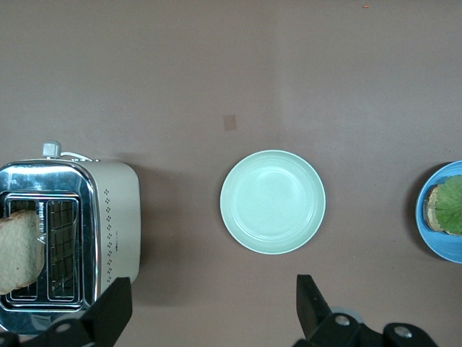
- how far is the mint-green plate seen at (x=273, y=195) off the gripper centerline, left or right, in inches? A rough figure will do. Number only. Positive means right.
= 3
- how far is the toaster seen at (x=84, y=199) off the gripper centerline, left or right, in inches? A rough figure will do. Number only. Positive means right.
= -8
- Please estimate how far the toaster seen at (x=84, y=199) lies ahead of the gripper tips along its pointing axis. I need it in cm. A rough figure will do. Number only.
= 22
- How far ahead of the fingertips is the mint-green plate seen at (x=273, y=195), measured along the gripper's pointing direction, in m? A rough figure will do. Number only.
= 0.38
